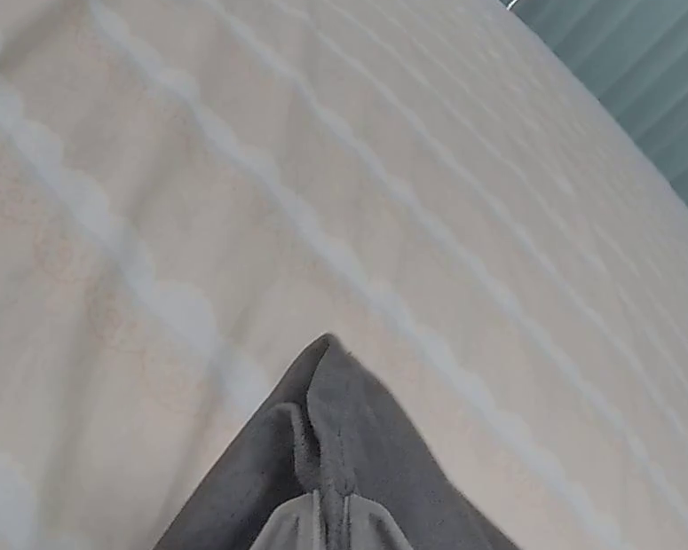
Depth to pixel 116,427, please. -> Estimated at 116 mm.
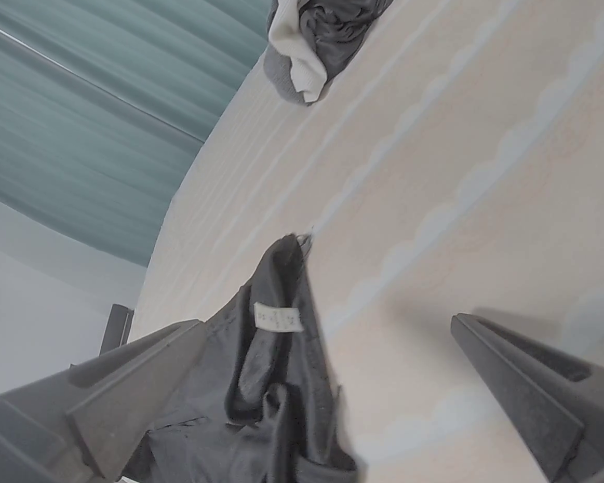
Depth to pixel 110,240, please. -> Estimated at 2272 mm.
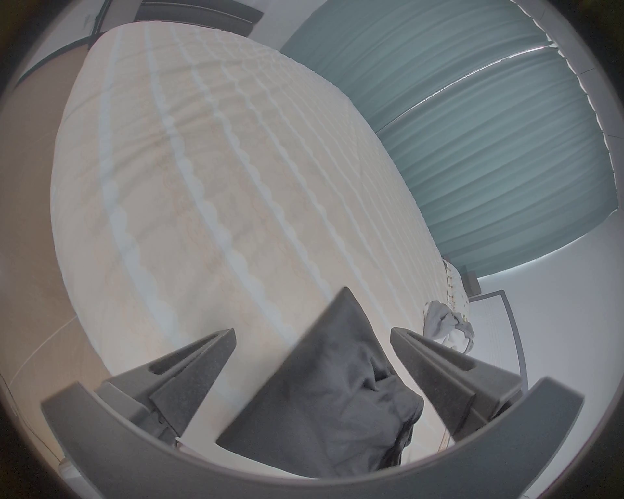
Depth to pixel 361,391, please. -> Estimated at 169 mm.
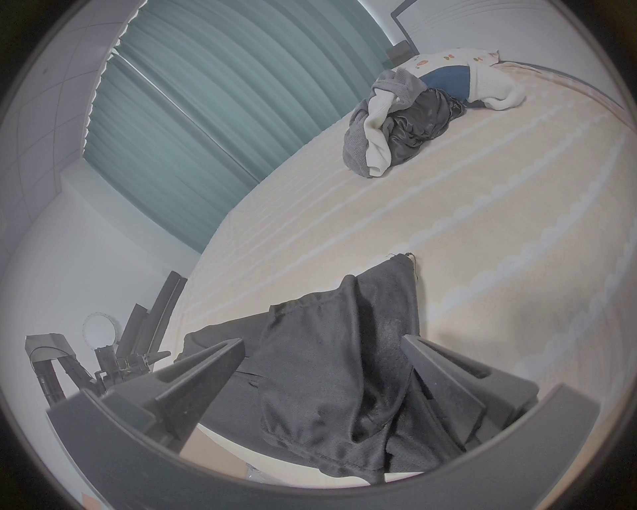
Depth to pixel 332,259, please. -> Estimated at 242 mm.
